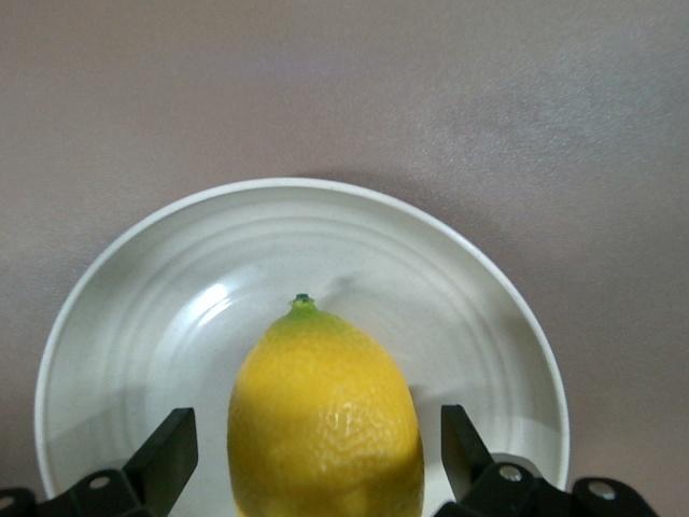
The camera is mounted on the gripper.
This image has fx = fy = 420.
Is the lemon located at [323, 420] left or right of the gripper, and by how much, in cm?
right by 0.4 cm

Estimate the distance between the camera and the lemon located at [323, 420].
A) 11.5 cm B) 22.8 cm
A

